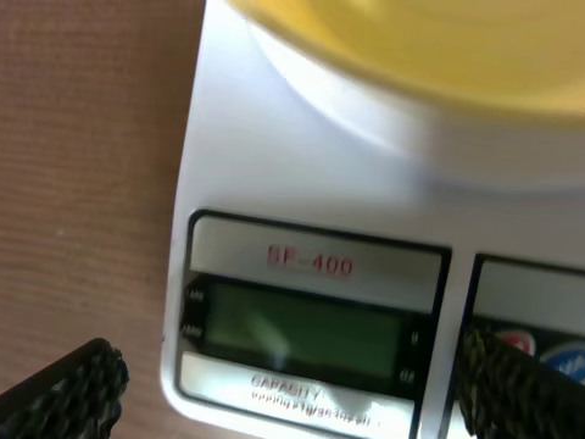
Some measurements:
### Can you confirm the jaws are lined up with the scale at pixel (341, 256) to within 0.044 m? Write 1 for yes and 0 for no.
1

